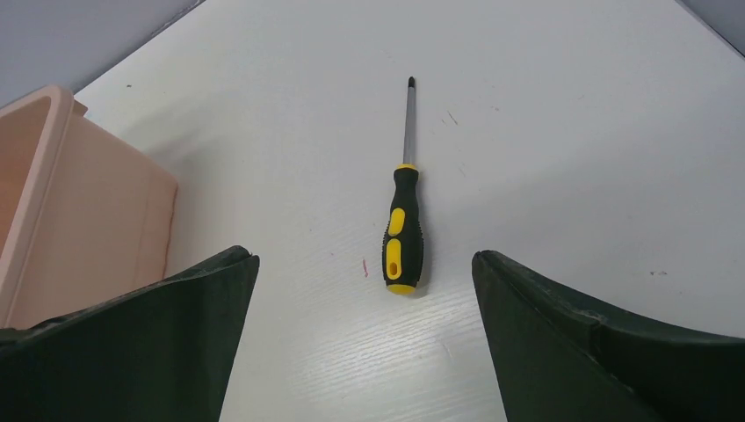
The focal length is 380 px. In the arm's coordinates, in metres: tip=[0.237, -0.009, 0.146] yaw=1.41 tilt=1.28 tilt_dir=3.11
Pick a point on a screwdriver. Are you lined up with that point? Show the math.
Screwdriver: pixel (401, 237)
Where the gripper would land if it went straight down: (446, 303)
Offset right in the picture ~ -0.022 m
Offset up in the picture ~ 0.042 m
Picture right, in the arm's axes = (cos(yaw), sin(yaw)) = (cos(1.41), sin(1.41)) = (0.160, 0.987)
Picture up, in the arm's axes = (-sin(yaw), cos(yaw)) = (-0.987, 0.160)
Move = offset right * picture right + offset up * picture up = -0.022 * (0.160, 0.987) + 0.042 * (-0.987, 0.160) = (-0.045, -0.015) m
New position = tip + move = (0.237, -0.009) + (-0.045, -0.015) = (0.192, -0.024) m
Length of the move = sqrt((-0.045)**2 + (-0.015)**2) = 0.047 m
Lined up (within 0.02 m)? 0.047 >= 0.02, so no
